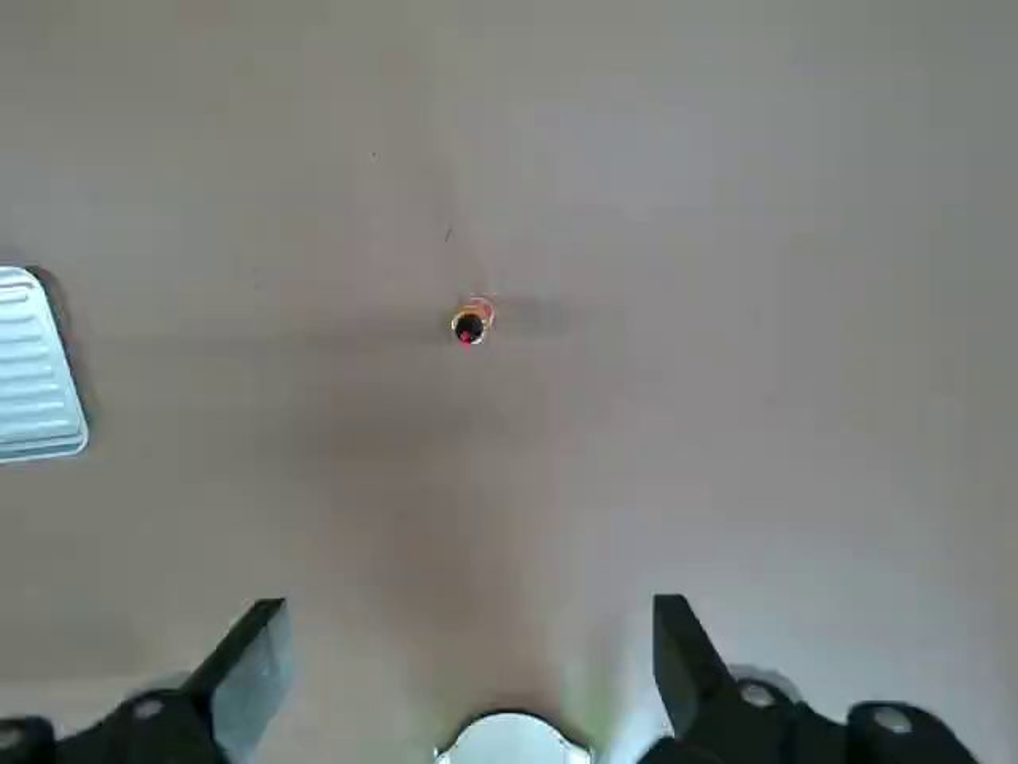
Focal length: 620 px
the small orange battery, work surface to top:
86 mm
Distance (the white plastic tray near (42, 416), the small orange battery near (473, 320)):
490 mm
